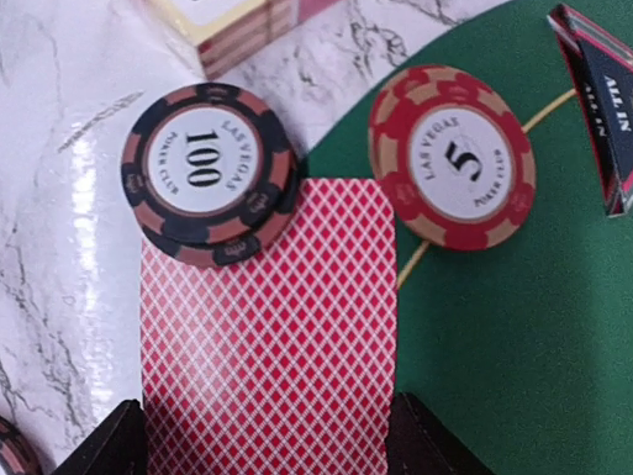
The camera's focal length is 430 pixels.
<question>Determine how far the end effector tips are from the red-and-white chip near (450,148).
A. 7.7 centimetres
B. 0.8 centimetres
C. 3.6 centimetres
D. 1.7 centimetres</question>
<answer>A</answer>
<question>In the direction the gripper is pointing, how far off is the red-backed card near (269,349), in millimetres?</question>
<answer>9 millimetres.</answer>
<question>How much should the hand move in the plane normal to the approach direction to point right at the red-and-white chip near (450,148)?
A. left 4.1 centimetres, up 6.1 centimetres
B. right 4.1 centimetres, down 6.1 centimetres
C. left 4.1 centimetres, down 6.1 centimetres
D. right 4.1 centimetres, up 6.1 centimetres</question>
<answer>D</answer>
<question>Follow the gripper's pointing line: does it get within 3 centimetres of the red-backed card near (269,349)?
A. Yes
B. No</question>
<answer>A</answer>
